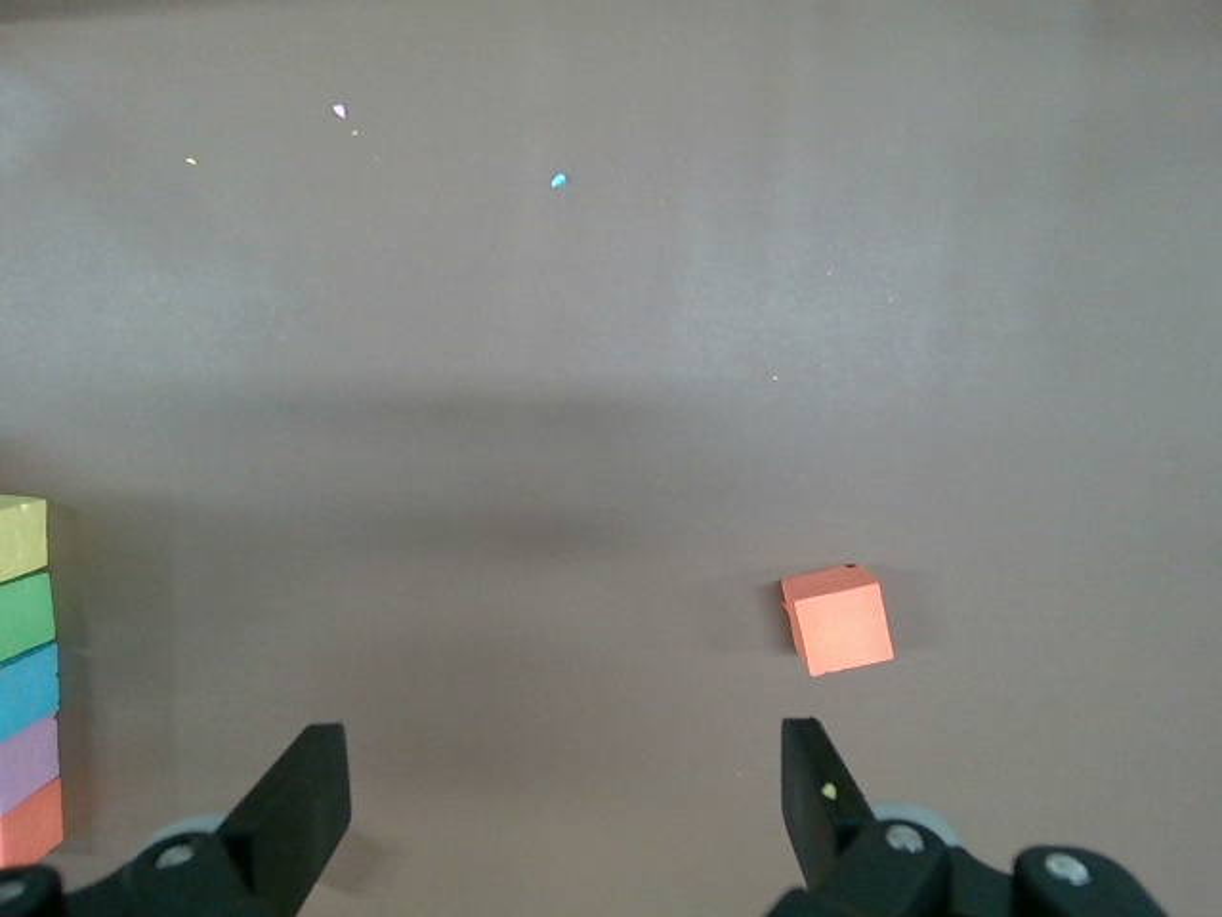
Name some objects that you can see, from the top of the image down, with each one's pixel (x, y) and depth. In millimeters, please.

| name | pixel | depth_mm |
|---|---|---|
| yellow cube | [23, 545] | 603 |
| orange cube | [837, 616] | 528 |
| green cube | [27, 619] | 608 |

